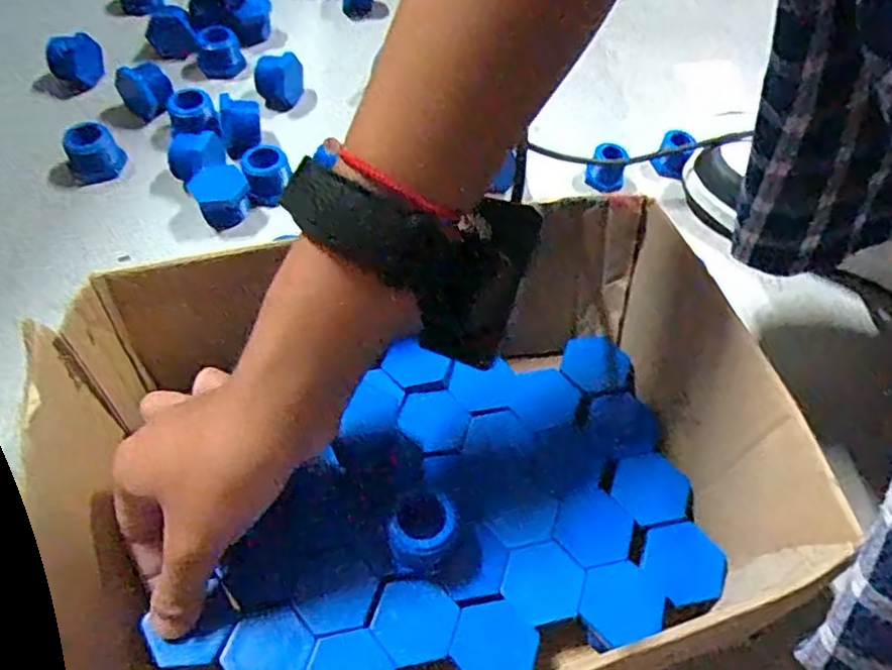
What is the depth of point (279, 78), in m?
0.52
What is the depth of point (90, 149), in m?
0.47
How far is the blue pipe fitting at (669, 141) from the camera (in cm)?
52.2
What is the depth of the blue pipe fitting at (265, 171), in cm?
47.8
